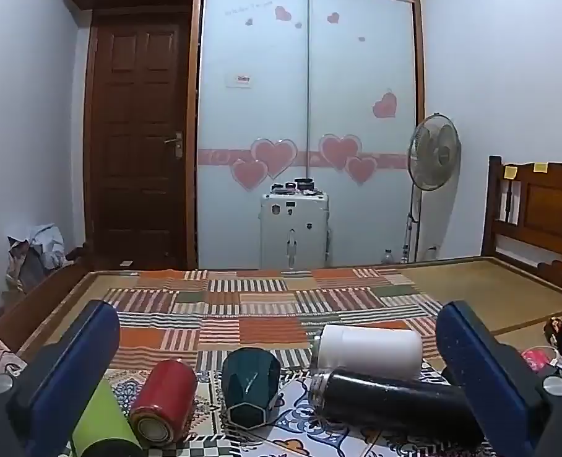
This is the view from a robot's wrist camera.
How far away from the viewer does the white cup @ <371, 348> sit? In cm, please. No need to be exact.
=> Approximately 45 cm.
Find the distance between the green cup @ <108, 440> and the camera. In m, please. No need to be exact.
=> It's 0.27 m away.
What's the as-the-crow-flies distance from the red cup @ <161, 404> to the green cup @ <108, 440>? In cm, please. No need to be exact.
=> That's roughly 9 cm.
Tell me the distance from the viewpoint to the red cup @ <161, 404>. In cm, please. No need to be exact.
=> 35 cm.
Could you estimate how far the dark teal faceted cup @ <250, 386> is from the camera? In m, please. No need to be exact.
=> The depth is 0.40 m.
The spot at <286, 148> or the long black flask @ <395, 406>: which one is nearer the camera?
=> The long black flask @ <395, 406> is the nearer one.
